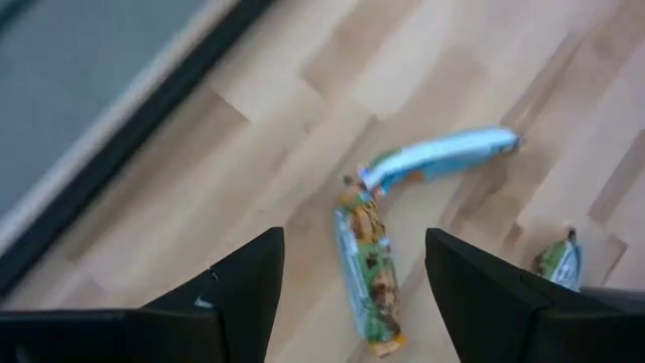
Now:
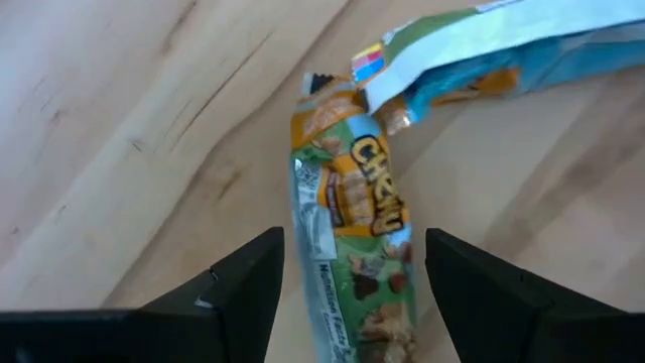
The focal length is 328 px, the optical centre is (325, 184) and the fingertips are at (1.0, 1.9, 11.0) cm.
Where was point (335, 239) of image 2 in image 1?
[356, 244]
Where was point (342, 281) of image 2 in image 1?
[361, 262]
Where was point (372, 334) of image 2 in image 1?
[377, 285]
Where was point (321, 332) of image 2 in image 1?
[353, 290]
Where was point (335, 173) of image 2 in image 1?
[356, 215]
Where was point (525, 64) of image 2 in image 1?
[424, 170]
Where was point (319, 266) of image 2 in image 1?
[351, 256]
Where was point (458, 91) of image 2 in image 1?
[400, 182]
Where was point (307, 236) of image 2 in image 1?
[344, 244]
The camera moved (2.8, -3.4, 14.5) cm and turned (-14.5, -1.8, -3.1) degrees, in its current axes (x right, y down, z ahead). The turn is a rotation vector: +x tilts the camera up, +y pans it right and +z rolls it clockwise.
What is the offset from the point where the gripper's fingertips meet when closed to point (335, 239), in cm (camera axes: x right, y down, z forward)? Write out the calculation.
In image 1: (356, 244)
Lens distortion: small
With the camera's turn undone = (356, 244) rotated by (14.5, 1.8, 3.1) degrees = (365, 162)
Disparity in y = 162 − 239 = -77 px
Pixels from centre = 162 − 184 = -22 px
Depth = (focal length × move down − pixels from centre × move ahead) / disparity = (328 × (-3.4) − (-22) × 14.5) / (-77) = (-1115.2 − (-319)) / (-77) = -796.2 / (-77) = 10.3 cm
Right of the camera = (x − centre x) × depth / focal length = (335 − 325) × 10.3 / 328 = 0.3 cm
Down from the camera = (y − centre y) × depth / focal length = (239 − 184) × 10.3 / 328 = 1.7 cm
From the fingertips = (right, down, depth) − fingertips = (0.3, 1.7, 10.3) − (1.0, 1.9, 11.0) = (-0.7, -0.2, -0.7) cm
Is that point where the fingertips would close? yes
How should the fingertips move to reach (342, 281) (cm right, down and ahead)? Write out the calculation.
In image 1: (361, 262)
Lens distortion: small
With the camera's turn undone = (361, 262) rotated by (14.5, 1.8, 3.1) degrees = (368, 180)
Disparity in y = 180 − 281 = -101 px
Pixels from centre = 180 − 184 = -4 px
Depth = (focal length × move down − pixels from centre × move ahead) / disparity = (328 × (-3.4) − (-4) × 14.5) / (-101) = (-1115.2 − (-58)) / (-101) = -1057.2 / (-101) = 10.5 cm
Right of the camera = (x − centre x) × depth / focal length = (342 − 325) × 10.5 / 328 = 0.5 cm
Down from the camera = (y − centre y) × depth / focal length = (281 − 184) × 10.5 / 328 = 3.1 cm
From the fingertips = (right, down, depth) − fingertips = (0.5, 3.1, 10.5) − (1.0, 1.9, 11.0) = (-0.5, 1.2, -0.5) cm
Is that point where the fingertips would close? yes
